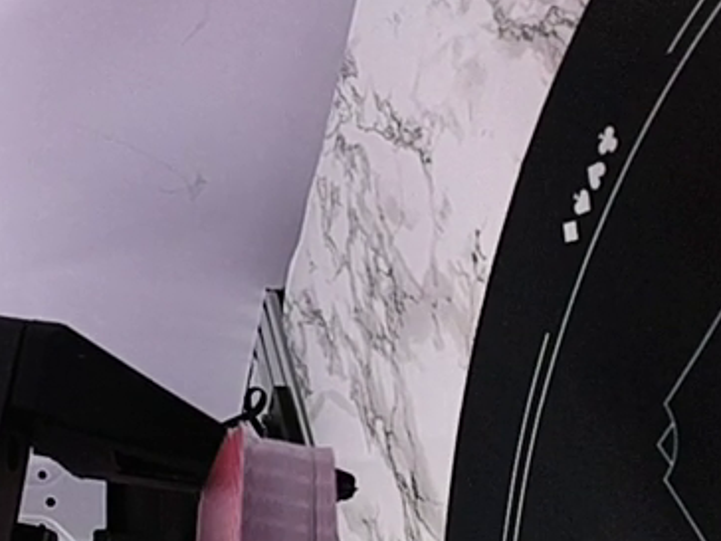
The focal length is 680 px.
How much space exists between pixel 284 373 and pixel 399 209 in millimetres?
244

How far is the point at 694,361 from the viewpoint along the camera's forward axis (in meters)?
0.161

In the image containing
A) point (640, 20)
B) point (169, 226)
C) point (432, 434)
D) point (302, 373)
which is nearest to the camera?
point (640, 20)

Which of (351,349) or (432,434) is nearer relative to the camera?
(432,434)

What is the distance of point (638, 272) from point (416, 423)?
159mm

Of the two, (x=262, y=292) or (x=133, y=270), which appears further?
(x=262, y=292)

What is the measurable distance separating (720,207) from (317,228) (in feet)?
1.191

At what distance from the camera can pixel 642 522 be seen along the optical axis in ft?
0.552

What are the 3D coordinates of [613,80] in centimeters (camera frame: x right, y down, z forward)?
(7.9, -6.0, 19.9)

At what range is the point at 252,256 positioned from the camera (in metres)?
0.632

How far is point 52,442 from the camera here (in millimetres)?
132

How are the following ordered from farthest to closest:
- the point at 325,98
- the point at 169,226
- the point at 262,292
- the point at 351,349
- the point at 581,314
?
the point at 262,292 → the point at 169,226 → the point at 325,98 → the point at 351,349 → the point at 581,314

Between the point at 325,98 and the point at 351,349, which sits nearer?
the point at 351,349

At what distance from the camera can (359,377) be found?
39.4cm

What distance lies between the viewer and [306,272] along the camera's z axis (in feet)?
1.726

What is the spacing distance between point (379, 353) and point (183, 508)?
175 mm

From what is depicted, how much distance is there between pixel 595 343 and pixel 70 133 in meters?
0.468

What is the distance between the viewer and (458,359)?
11.20 inches

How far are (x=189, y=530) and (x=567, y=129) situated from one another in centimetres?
34.4

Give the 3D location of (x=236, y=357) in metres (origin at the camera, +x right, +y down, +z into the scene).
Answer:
(-0.130, 0.091, 0.703)

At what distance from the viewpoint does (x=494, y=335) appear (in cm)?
25.6

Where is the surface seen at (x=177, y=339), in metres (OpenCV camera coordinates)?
(-0.186, 0.070, 0.674)

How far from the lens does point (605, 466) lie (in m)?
0.187
